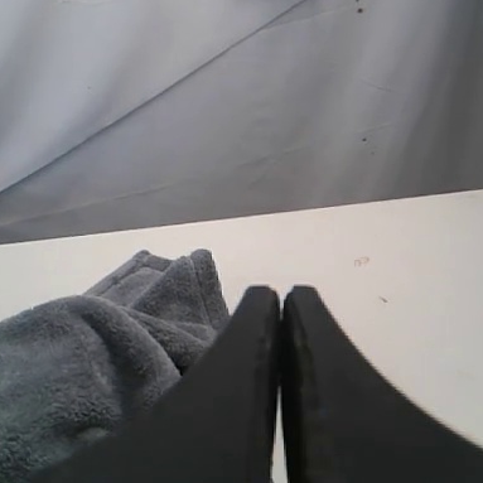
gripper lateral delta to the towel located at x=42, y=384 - 13 centimetres left.
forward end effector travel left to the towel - 19 centimetres.
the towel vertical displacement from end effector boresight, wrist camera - 15 centimetres down.
